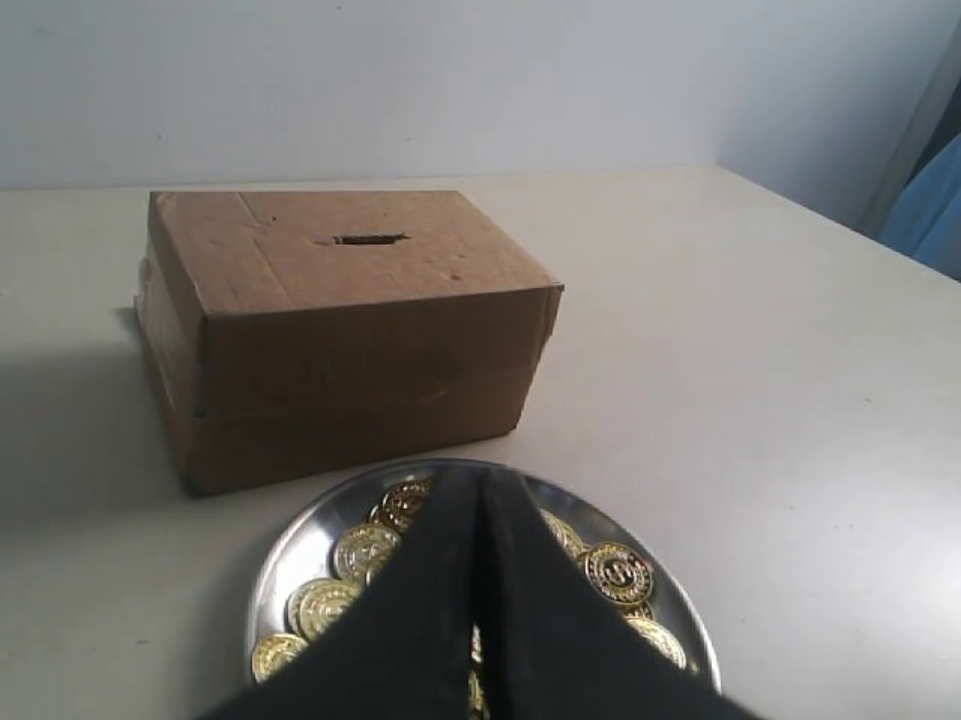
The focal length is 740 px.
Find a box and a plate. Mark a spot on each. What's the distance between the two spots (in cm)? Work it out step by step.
Box: pixel (328, 330), depth ~ 34.3 cm
Plate: pixel (298, 558), depth ~ 33.2 cm
Offset across the image ~ 10.3 cm
Depth offset = 34.3 - 33.2 = 1.1 cm
Total distance = sqrt(offset across the image**2 + depth offset**2) = sqrt(10.3**2 + 1.1**2) = 10.4 cm
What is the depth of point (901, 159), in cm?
147.6
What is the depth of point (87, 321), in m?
0.467
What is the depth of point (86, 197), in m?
0.616
